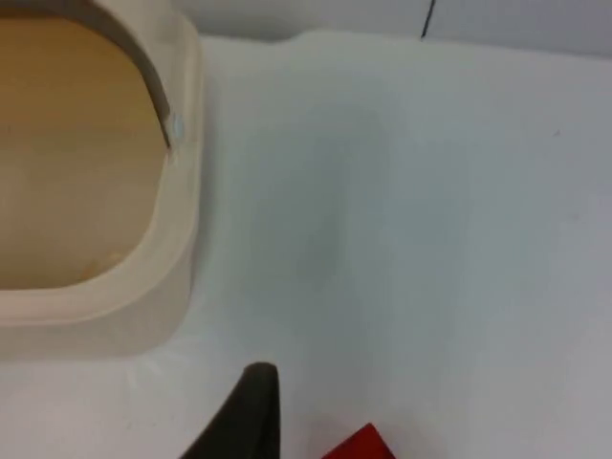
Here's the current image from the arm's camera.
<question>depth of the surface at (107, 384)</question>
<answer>16.7 in.</answer>
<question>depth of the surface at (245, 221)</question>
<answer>19.5 in.</answer>
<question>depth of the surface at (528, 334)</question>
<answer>18.2 in.</answer>
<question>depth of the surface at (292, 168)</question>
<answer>20.6 in.</answer>
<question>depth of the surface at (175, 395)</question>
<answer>16.6 in.</answer>
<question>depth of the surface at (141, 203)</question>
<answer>19.3 in.</answer>
